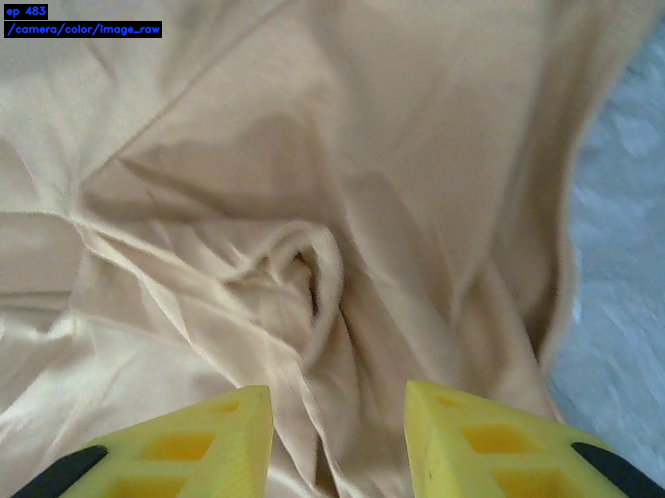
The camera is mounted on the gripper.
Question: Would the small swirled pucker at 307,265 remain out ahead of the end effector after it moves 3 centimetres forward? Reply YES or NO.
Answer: YES.

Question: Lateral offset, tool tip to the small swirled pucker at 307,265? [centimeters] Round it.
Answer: Left 1 centimetre.

